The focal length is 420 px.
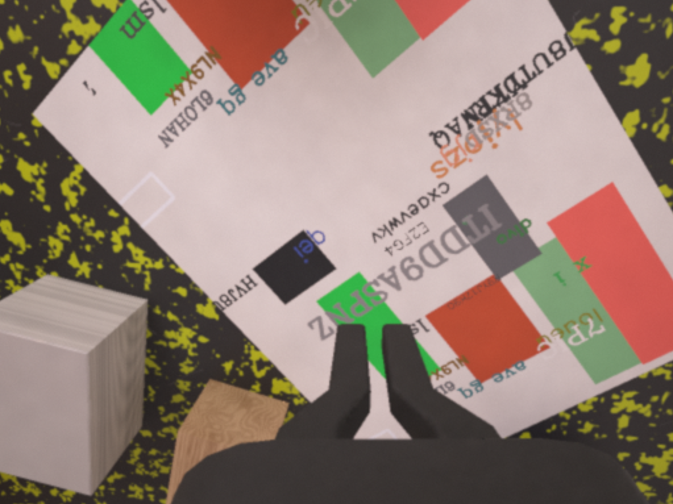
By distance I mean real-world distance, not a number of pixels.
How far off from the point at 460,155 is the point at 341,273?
0.082 m

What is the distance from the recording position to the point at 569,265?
20.5 cm

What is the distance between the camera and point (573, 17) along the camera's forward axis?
6.63 inches

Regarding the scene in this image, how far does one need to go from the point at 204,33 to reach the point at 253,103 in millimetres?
35

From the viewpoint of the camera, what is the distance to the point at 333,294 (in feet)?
0.744

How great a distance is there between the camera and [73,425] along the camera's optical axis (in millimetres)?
213

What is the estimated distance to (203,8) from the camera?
18.3 centimetres

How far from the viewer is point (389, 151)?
19.6cm

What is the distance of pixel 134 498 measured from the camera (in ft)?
1.012

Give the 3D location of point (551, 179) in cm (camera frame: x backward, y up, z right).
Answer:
(-19.2, 3.3, 9.8)

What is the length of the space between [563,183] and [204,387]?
0.228m

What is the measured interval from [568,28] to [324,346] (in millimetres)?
188

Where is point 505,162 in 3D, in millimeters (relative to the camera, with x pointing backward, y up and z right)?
(-192, 41, 76)

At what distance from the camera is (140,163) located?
21.3cm

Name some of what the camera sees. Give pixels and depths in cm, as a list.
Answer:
- block (223, 425): 23.1 cm
- box (59, 380): 20.3 cm
